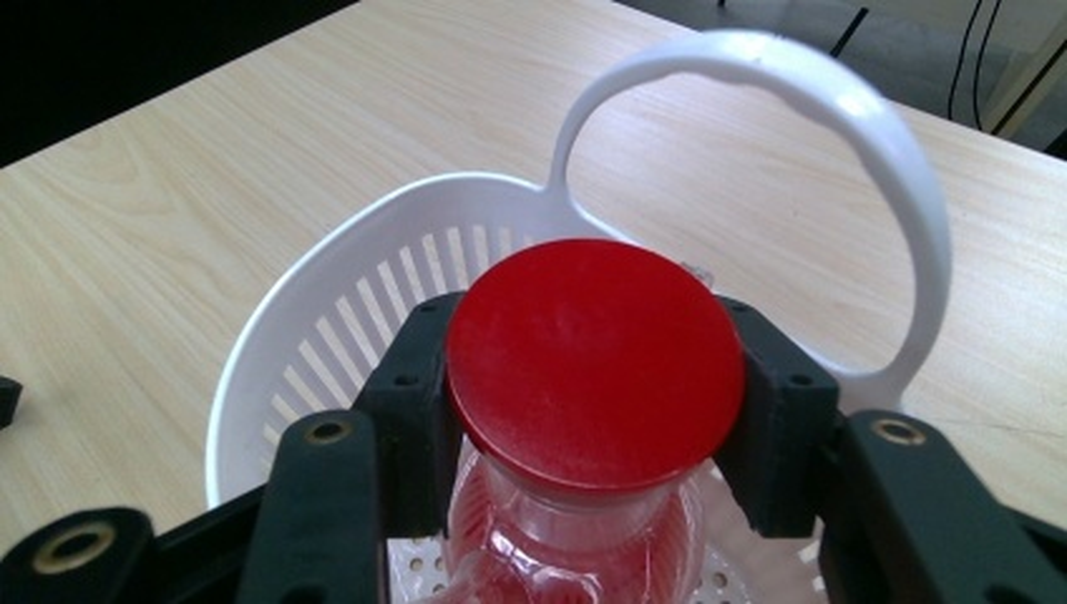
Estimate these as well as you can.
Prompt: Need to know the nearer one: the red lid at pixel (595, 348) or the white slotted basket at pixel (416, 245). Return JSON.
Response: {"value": "red lid"}

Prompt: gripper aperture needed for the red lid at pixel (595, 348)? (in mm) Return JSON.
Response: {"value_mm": 38}

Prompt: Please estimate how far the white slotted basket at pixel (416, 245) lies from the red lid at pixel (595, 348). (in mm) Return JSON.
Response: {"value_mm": 106}

